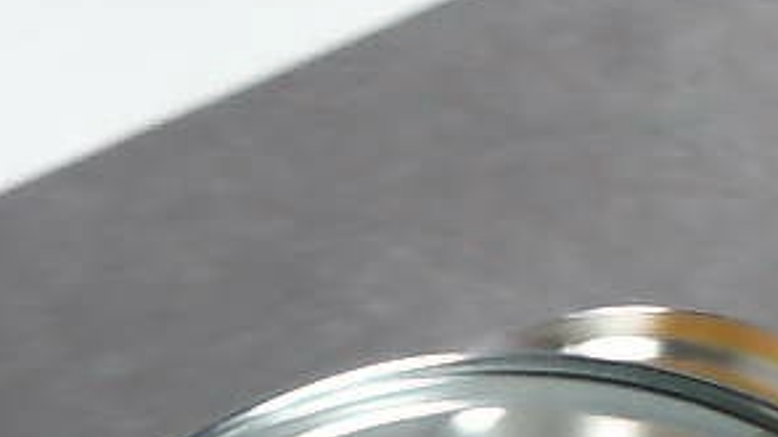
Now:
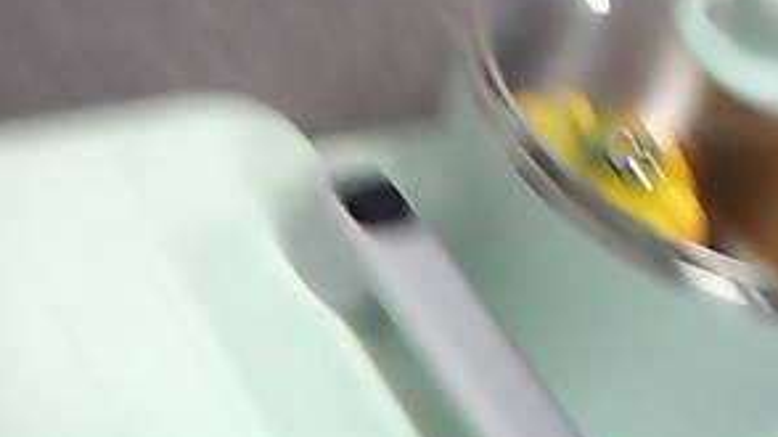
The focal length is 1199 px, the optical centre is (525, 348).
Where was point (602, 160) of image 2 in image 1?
out of view
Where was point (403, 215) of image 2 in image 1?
out of view
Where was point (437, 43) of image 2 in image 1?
hidden
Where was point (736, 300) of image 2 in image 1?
out of view
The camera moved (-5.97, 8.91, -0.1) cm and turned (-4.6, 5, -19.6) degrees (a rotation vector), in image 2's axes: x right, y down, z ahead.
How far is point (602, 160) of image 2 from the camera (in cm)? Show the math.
Same point in image 1: out of view, so can't triangulate
Depth by eye ≈ 36.3 cm
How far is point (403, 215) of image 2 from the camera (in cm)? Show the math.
Same point in image 1: out of view, so can't triangulate
Depth by eye ≈ 31.1 cm
